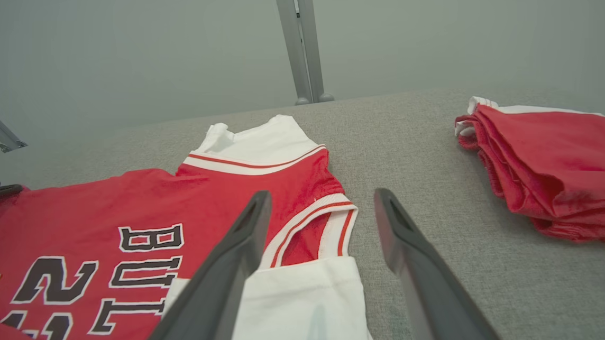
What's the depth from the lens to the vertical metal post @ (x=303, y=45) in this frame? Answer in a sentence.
The vertical metal post @ (x=303, y=45) has a depth from the camera of 62.6 centimeters.
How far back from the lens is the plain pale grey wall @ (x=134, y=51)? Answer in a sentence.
The camera is separated from the plain pale grey wall @ (x=134, y=51) by 66.5 centimeters.
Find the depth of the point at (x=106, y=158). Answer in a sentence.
The photo places the point at (x=106, y=158) at a depth of 37.5 centimeters.
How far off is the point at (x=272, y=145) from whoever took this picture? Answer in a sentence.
The camera sees the point at (x=272, y=145) at a depth of 30.7 centimeters.
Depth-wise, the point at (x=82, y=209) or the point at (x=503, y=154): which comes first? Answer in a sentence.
In the depth comparison of the point at (x=82, y=209) and the point at (x=503, y=154), the closer one is the point at (x=503, y=154).
